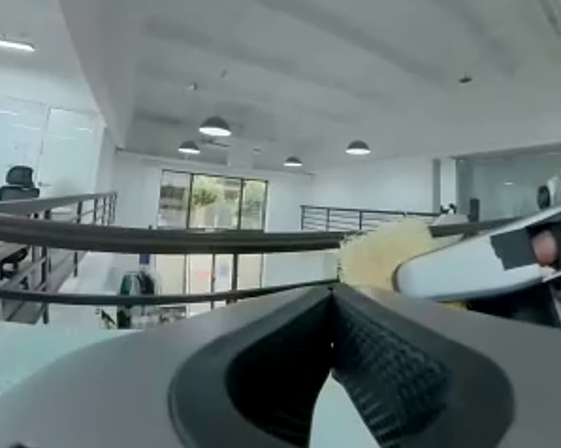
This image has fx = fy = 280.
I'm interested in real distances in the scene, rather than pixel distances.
The Euclidean distance from the point at (411, 6) to the point at (292, 138) measures 419cm.
Of the point at (469, 145) and the point at (144, 283), the more distant from the viewpoint is the point at (144, 283).
The point at (464, 53) appears at a camera distance of 316cm.
Looking at the point at (155, 76) and the point at (311, 128), the camera sits closer to the point at (155, 76).
When the point at (292, 138) and the point at (411, 6) are compared by distance to the camera, the closer is the point at (411, 6).
